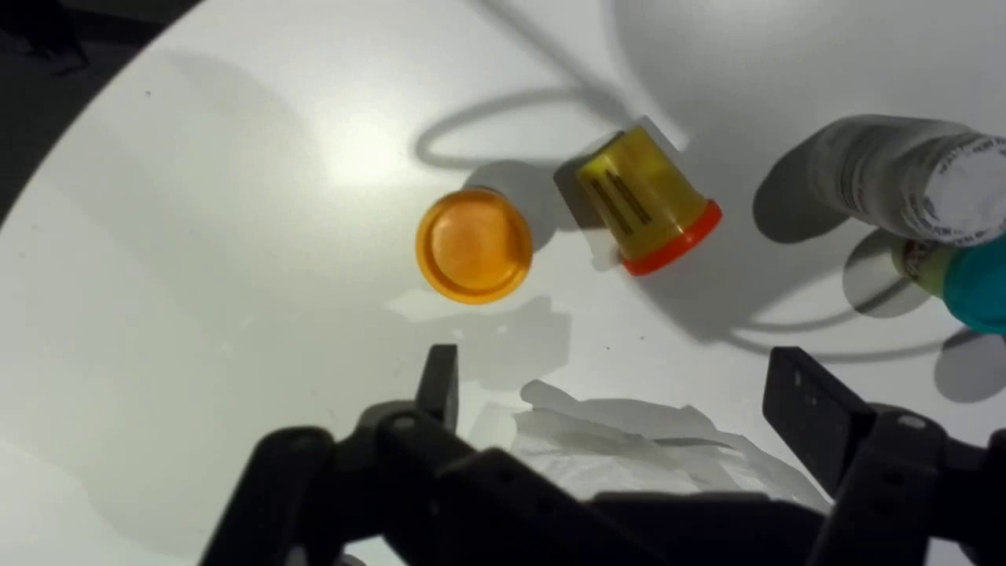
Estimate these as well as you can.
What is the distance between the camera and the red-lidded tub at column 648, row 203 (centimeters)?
25.2 cm
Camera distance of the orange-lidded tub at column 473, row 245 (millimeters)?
248 mm
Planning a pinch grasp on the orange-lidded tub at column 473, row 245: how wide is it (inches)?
2.0 in
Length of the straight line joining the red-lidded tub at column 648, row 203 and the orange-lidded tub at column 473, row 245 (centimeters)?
7.9 cm
